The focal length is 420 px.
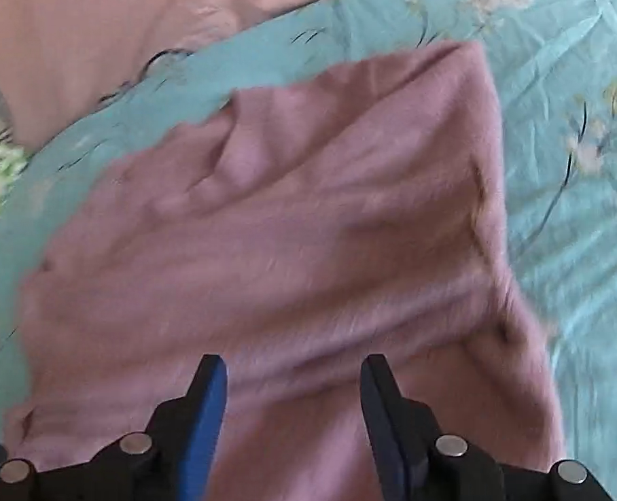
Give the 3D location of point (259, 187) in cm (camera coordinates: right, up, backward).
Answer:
(-3.6, 4.7, -30.5)

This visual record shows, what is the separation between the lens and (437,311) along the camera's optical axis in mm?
201

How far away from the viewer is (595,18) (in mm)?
221

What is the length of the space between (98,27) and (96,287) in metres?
0.300

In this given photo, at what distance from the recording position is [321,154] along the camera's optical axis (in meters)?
0.275

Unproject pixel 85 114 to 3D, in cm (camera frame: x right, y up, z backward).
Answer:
(-30.4, 19.0, -49.6)

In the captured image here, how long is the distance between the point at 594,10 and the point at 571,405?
0.279 meters

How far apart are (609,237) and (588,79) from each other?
108 mm

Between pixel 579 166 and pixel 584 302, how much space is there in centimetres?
8.1

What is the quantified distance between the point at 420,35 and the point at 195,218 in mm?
229

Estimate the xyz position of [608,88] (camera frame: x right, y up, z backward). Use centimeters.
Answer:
(19.3, 10.4, -20.2)

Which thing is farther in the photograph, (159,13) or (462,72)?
(159,13)

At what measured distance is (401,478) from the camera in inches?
2.84

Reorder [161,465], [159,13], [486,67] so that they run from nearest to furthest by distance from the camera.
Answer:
[161,465]
[486,67]
[159,13]

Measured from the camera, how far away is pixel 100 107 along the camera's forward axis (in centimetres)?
48.3

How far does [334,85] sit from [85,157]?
0.329 m

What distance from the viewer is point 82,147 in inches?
18.21

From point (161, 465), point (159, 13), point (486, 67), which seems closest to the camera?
point (161, 465)

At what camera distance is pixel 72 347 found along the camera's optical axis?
0.286m

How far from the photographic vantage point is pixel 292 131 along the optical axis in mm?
305

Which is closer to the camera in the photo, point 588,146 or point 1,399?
point 588,146

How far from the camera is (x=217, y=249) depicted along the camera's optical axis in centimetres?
29.4

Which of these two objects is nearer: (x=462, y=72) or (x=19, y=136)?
(x=462, y=72)
